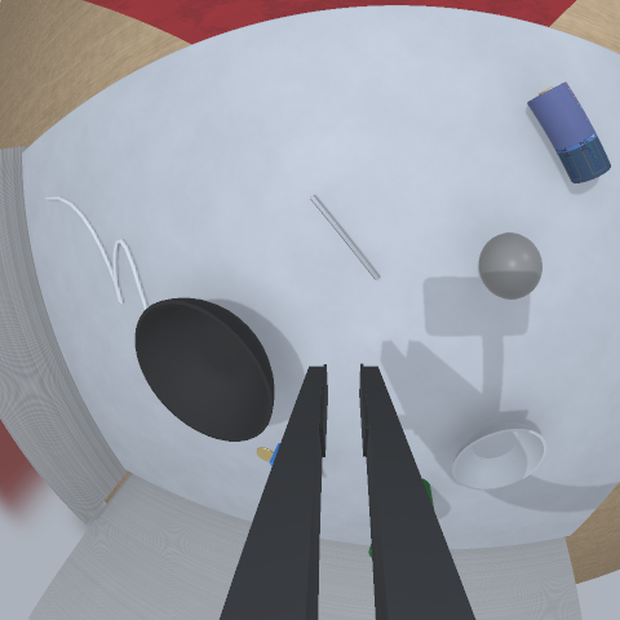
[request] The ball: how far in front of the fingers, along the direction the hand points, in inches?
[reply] 2.0
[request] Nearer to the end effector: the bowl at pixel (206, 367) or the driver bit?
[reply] driver bit
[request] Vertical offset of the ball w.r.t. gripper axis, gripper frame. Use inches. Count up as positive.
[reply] 1.3
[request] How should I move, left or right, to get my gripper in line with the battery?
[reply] right
